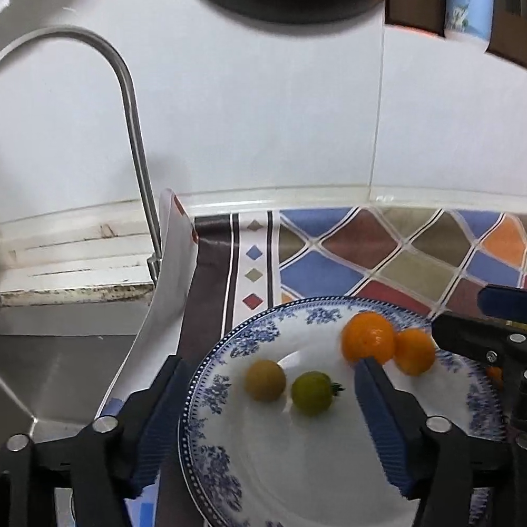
If a divider is placed between the brownish-yellow round fruit located at x=264, y=382 and the larger orange located at x=367, y=335, on which side of it in the image does the brownish-yellow round fruit located at x=264, y=382 end up, left or right?
A. left
B. right
A

To shift a zoomed-in viewing window from the brownish-yellow round fruit located at x=264, y=382 over to the larger orange located at x=367, y=335, would the window move right or left?
A. right
B. left
A

